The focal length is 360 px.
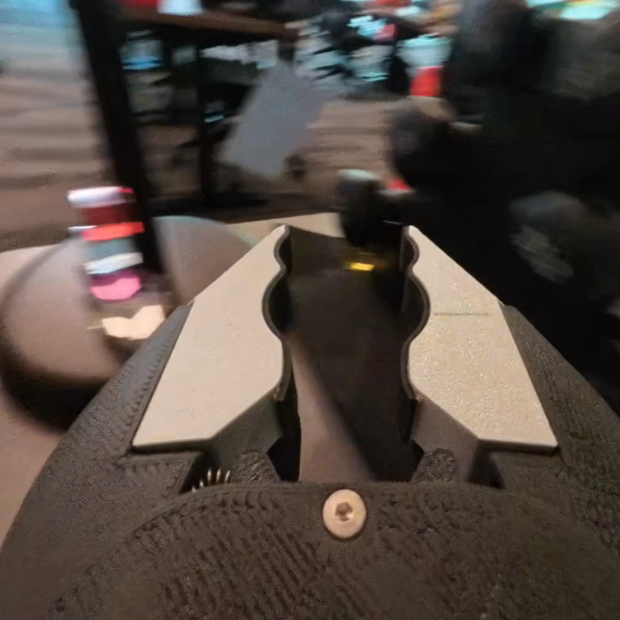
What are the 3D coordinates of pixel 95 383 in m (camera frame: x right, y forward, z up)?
(-0.148, 0.283, -0.048)

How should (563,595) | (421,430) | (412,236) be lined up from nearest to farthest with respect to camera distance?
(563,595), (421,430), (412,236)

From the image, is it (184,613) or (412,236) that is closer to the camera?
(184,613)

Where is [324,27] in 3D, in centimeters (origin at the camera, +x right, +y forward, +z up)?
(13.5, 298.9, 258.2)

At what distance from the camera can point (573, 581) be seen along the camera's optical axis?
0.046 meters

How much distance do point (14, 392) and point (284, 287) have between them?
0.275m

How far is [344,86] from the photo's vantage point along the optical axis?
3428 millimetres

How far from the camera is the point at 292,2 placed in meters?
1.356

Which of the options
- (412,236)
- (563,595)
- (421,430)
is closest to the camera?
(563,595)

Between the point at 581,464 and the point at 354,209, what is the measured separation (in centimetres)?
30.9

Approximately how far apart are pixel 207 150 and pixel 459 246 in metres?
1.478

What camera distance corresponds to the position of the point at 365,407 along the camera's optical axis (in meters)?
0.305

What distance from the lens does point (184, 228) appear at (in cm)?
40.7

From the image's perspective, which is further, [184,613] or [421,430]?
[421,430]

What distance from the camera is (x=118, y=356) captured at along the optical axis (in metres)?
0.296

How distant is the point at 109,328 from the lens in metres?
0.302

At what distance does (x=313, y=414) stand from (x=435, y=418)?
25.0 centimetres

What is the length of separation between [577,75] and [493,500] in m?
0.211

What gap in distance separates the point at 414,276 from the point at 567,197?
0.131 meters

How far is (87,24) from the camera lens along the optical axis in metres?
0.196

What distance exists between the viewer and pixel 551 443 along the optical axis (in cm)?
6.2

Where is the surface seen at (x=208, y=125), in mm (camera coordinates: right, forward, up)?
(-405, 1428, 752)
